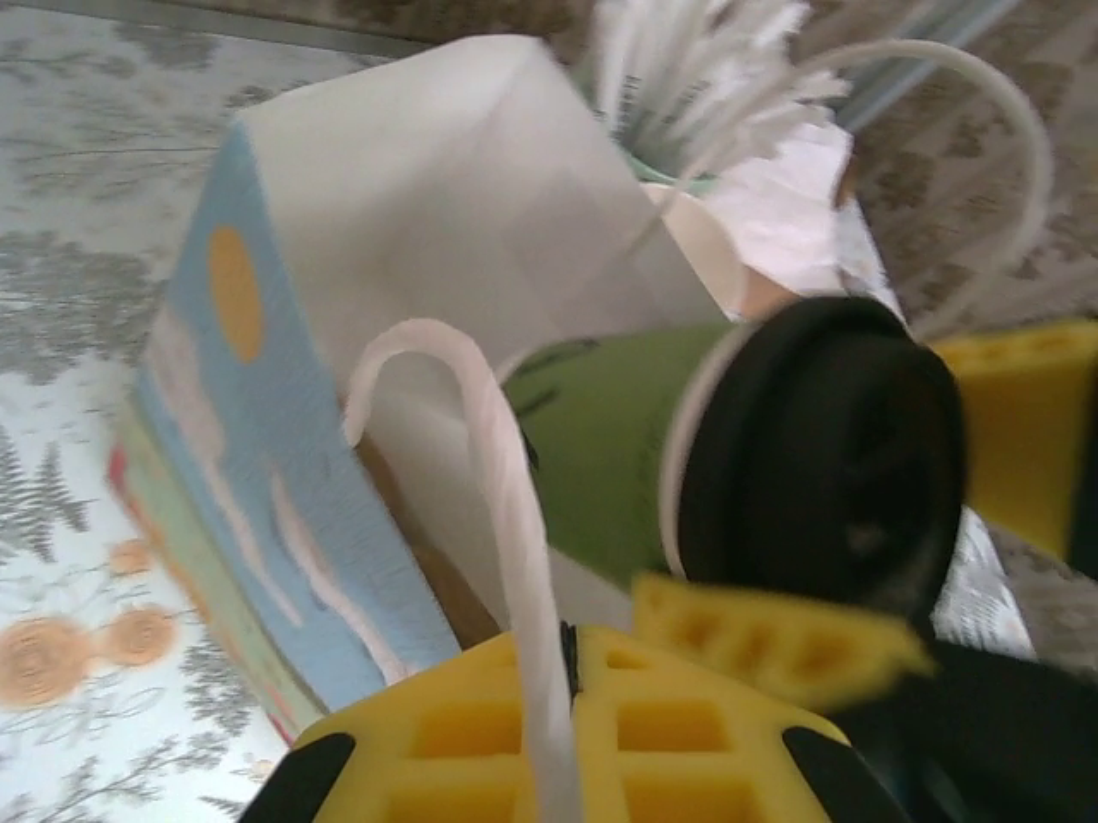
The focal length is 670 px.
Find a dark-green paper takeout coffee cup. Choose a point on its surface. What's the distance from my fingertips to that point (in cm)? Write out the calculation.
Where the fingertips would meet: at (567, 657), depth ≈ 9.4 cm
Dark-green paper takeout coffee cup: at (616, 455), depth ≈ 14.6 cm
Forward = object depth − fingertip depth = 14.6 − 9.4 = 5.2 cm
Right of the fingertips ≈ 1.2 cm
Down from the fingertips ≈ -2.5 cm
Straight-line distance = √(forward² + right² + down²) = √(5.2² + 1.2² + (-2.5)²) = 5.9 cm
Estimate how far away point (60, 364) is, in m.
0.352
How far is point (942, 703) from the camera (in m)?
0.078
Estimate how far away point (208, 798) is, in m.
0.323
